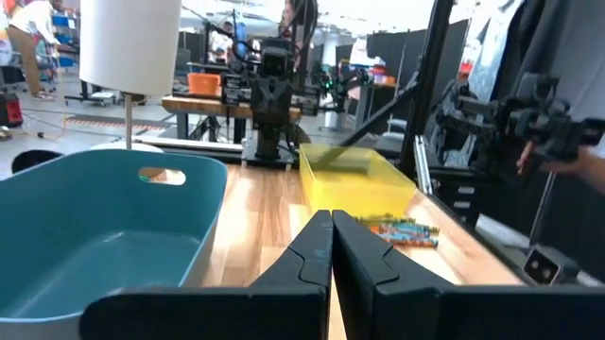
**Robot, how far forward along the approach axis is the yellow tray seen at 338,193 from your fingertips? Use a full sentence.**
Counting only the direction the gripper points, the yellow tray seen at 338,193 is ahead of the jaw tips by 38.6 cm.

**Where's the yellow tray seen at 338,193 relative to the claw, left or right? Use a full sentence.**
In the photo, the yellow tray seen at 338,193 is found to the right of the gripper.

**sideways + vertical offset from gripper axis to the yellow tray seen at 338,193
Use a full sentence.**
The alignment correction needed for the yellow tray seen at 338,193 in the gripper's own frame is 4.7 cm right and 15.7 cm down.

